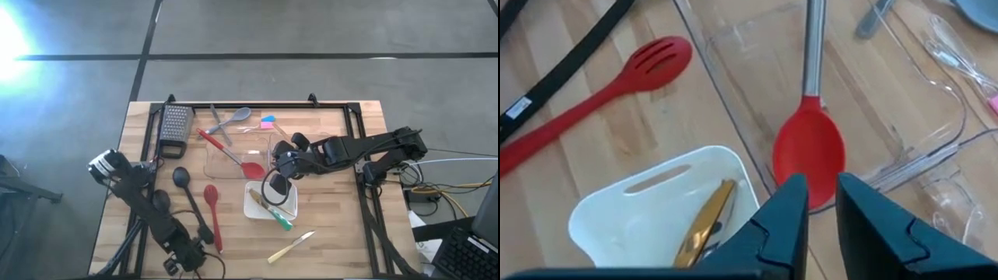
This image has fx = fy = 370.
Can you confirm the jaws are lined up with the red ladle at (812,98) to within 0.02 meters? No.
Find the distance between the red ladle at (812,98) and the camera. The depth at the red ladle at (812,98) is 0.371 meters.
